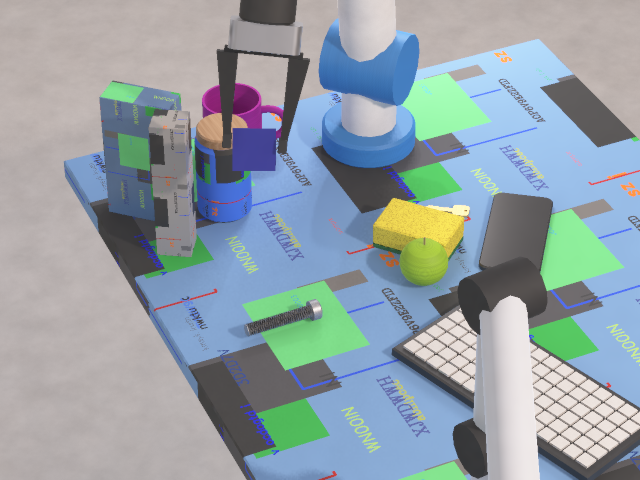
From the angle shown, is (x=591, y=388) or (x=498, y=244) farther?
(x=498, y=244)

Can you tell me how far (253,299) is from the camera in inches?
98.58

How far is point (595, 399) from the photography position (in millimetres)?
2333

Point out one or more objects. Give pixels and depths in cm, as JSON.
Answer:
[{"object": "bolt", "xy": [285, 318], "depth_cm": 244.8}, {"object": "sponge", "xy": [416, 225], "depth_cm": 256.0}]

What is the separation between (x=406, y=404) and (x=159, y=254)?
41.0 cm

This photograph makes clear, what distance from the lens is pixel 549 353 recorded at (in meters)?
2.40

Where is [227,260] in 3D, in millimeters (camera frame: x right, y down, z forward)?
(-116, 26, 2564)

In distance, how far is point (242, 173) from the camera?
2.58 metres

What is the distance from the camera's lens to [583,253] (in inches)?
101.25

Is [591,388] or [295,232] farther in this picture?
[295,232]

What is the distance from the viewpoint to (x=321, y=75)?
2.67m

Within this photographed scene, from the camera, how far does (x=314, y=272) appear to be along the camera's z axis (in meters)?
2.54

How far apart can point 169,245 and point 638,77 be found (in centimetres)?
207.1

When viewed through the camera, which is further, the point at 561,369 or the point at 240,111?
the point at 240,111

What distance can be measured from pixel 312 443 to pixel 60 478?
4.066 feet

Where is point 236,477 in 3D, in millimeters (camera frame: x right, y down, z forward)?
(-141, 401, 3453)

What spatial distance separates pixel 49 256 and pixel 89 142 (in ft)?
1.25

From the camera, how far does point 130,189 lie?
2.61m
